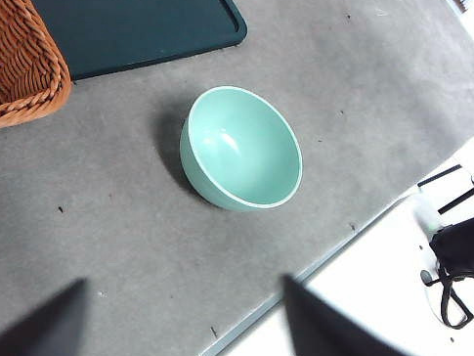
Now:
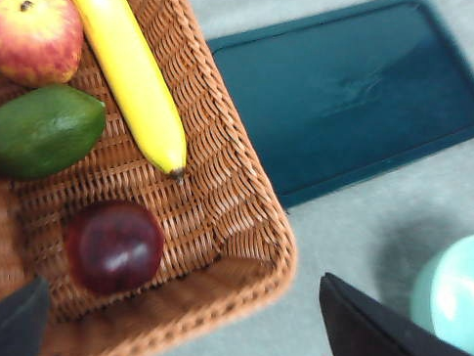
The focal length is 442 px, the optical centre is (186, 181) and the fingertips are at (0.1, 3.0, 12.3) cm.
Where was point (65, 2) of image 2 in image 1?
out of view
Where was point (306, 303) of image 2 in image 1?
[93, 154]
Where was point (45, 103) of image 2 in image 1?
out of view
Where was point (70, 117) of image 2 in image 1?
out of view
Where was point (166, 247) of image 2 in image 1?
out of view
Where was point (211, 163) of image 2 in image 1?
out of view
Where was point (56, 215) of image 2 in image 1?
out of view
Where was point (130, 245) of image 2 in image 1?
out of view
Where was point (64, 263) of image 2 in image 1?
out of view
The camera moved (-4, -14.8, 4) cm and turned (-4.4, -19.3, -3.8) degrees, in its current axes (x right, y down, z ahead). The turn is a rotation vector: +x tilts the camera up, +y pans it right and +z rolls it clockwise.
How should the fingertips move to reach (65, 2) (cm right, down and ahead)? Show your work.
In image 1: out of view, so can't triangulate
Estimated depth ≈ 29.7 cm
Right of the camera ≈ -8.0 cm
Down from the camera ≈ -11.9 cm
From the fingertips = (right, down, depth) - fingertips = (-8.0, -11.9, 29.7) - (0.1, 3.0, 12.3) = (-8.1, -14.9, 17.4) cm
Would closing now pinch that exact spot? no
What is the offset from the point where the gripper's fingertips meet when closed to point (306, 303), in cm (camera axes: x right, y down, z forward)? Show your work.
In image 1: (93, 154)
Lens distortion: small
Corrected for the turn = (93, 154) rotated by (4.4, 19.3, 3.8) degrees = (247, 119)
Disparity in y = 119 - 303 = -184 px
Pixels from centre = 119 - 181 = -62 px
Depth = (focal length · move down - pixels from centre · move ahead) / disparity = (442 · (-14.8) - (-62) · 4) / (-184) = (-6541.6 - (-248)) / (-184) = -6293.6 / (-184) = 34.2 cm
Right of the camera = (x - centre x) · depth / focal length = (306 - 186) · 34.2 / 442 = 9.3 cm
Down from the camera = (y - centre y) · depth / focal length = (303 - 181) · 34.2 / 442 = 9.4 cm
From the fingertips = (right, down, depth) - fingertips = (9.3, 9.4, 34.2) - (0.1, 3.0, 12.3) = (9.2, 6.4, 21.9) cm
Would closing now pinch that exact spot? no
